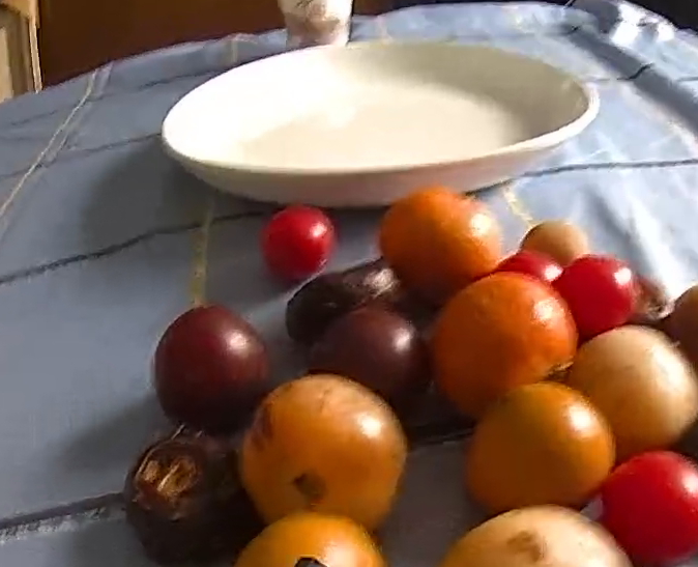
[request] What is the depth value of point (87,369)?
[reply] 25.0 centimeters
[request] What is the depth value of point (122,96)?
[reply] 58.1 centimeters
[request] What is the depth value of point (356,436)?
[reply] 15.8 centimeters
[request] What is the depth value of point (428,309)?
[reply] 23.9 centimeters
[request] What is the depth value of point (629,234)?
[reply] 28.9 centimeters
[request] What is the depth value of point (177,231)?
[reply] 33.1 centimeters
